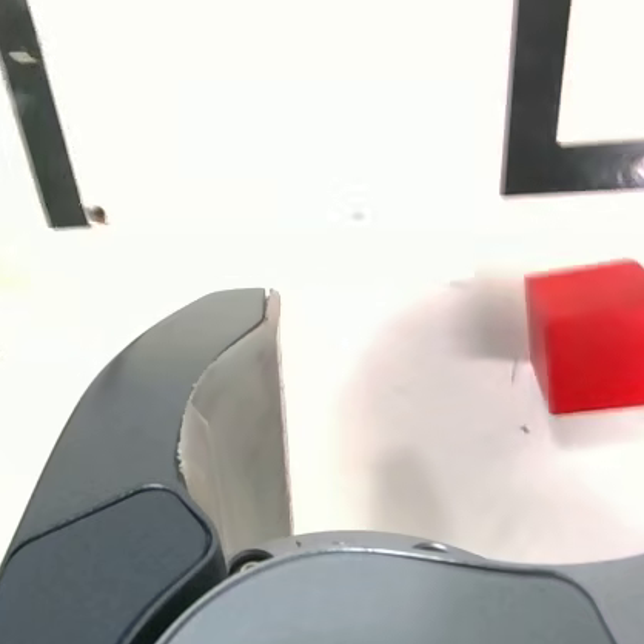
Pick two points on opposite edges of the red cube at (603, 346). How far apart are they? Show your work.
Actual size ≈ 5.3 cm
Endpoints: (595, 266), (610, 407)
Size in the image = √((610 − 595)² + (407 − 266)²) = 142 px
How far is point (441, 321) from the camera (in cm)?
25.2
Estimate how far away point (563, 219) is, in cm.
22.3
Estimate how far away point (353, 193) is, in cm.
23.3
